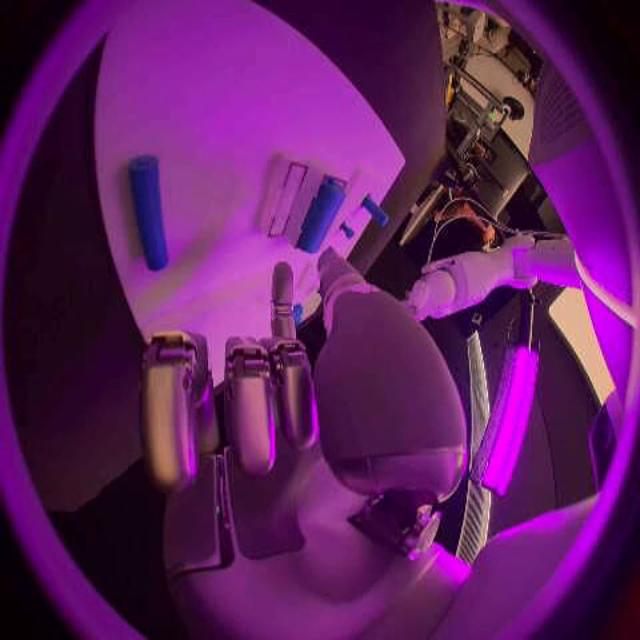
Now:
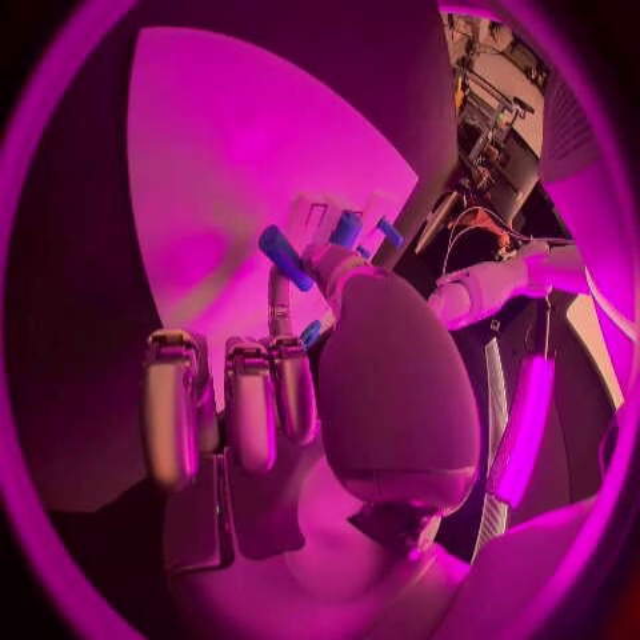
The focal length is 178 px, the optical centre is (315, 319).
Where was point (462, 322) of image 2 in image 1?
[446, 309]
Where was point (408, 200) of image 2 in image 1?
[395, 183]
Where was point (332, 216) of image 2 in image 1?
[313, 181]
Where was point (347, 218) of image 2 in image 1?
[329, 184]
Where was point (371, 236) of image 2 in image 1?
[356, 214]
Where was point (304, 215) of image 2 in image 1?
[282, 175]
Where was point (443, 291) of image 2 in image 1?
[428, 278]
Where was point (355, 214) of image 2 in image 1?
[338, 181]
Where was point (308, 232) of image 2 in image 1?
[287, 195]
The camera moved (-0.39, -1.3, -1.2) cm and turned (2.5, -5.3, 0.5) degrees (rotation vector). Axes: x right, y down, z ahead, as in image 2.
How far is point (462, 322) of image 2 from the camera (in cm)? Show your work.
Match in image 1: (446, 309)
Lens distortion: too large to triangulate
Estimated depth ≈ 33.9 cm
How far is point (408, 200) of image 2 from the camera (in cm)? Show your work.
Match in image 1: (395, 183)
Lens distortion: too large to triangulate
Estimated depth ≈ 30.6 cm
